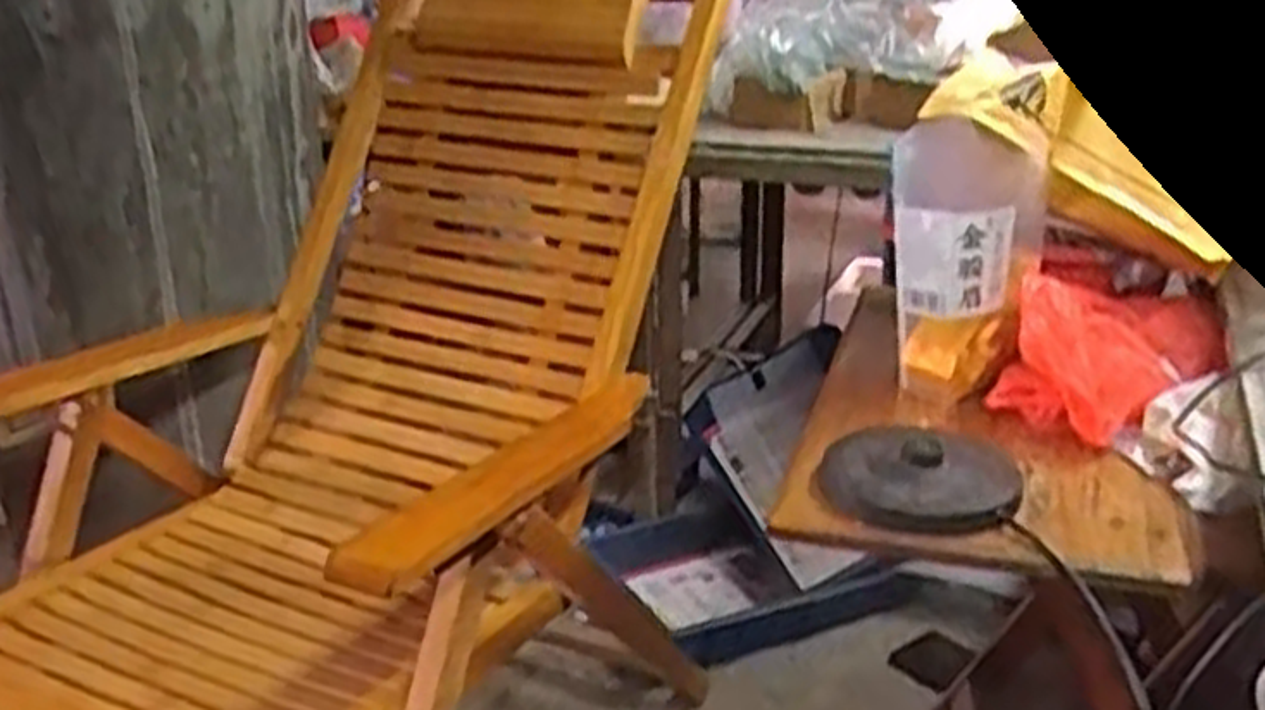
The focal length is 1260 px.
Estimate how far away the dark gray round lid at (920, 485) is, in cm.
96.3
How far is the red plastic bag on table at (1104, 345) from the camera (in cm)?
107.5
